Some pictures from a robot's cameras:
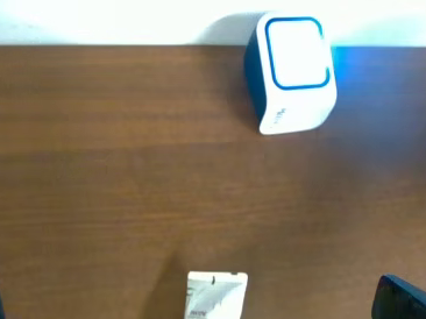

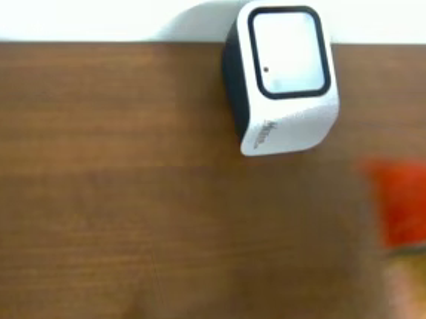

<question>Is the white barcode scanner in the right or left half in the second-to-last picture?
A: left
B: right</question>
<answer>B</answer>
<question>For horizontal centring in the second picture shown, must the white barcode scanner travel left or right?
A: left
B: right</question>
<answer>A</answer>
